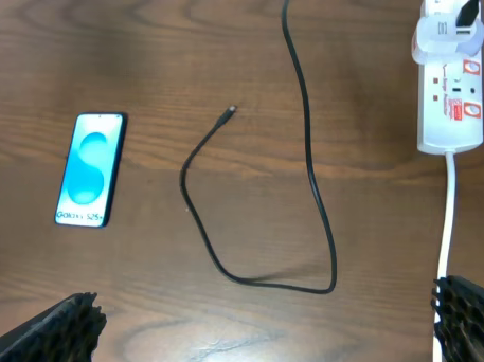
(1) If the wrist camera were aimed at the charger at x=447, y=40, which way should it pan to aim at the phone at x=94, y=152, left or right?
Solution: left
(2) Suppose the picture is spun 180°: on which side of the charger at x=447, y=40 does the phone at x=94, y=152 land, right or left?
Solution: right
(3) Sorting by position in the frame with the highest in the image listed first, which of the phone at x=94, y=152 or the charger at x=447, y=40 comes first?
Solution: the charger
